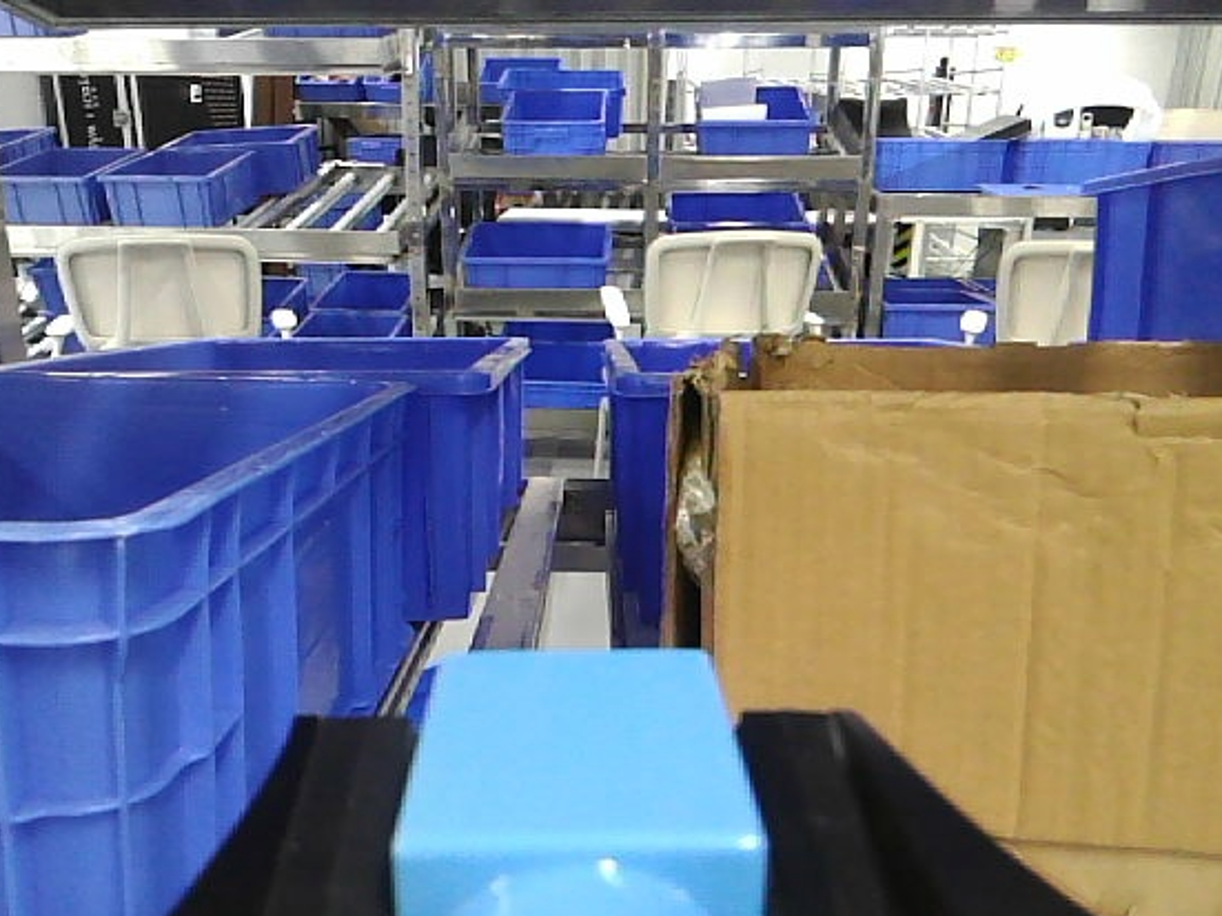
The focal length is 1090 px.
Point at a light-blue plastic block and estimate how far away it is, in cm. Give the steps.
Location: (577, 821)
Endpoints: (393, 857), (766, 857)
Span in the image = 766 - 393 = 373 px
True span ≈ 2.9 cm
Distance = focal length * true span / span in the image = 1090 * 2.9 / 373 = 8.5 cm
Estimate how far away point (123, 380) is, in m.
0.693
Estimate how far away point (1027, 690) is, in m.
0.357
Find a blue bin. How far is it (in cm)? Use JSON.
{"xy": [107, 642], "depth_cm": 29.0}
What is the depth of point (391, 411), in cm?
63.3
